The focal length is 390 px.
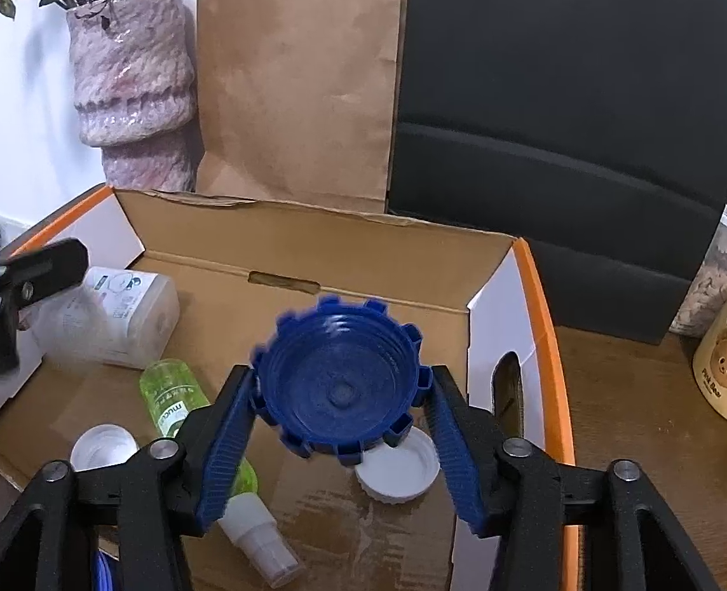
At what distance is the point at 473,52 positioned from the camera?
7.66 inches

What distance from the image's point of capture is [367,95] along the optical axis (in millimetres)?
265

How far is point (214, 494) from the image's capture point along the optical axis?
0.222ft

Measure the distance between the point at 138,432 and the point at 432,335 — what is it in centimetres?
19.5

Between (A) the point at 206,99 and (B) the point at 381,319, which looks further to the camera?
(A) the point at 206,99

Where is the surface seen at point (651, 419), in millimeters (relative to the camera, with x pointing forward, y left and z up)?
(205, -199, -89)

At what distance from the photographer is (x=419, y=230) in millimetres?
246

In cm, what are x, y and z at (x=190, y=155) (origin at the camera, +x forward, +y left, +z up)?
(36.8, 18.5, 14.9)

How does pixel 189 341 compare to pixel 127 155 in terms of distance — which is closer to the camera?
pixel 189 341

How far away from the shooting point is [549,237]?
0.809 ft

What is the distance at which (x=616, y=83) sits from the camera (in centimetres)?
17.5

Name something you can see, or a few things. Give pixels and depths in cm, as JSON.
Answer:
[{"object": "blue cap", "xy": [341, 380], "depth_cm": 11.8}]

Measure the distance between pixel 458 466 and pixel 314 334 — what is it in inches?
2.44

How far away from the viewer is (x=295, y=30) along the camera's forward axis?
25.0cm

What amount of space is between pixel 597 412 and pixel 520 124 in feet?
0.626

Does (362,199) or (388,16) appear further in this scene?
(362,199)

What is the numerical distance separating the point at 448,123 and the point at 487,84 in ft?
0.119

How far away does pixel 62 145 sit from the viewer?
0.461 m
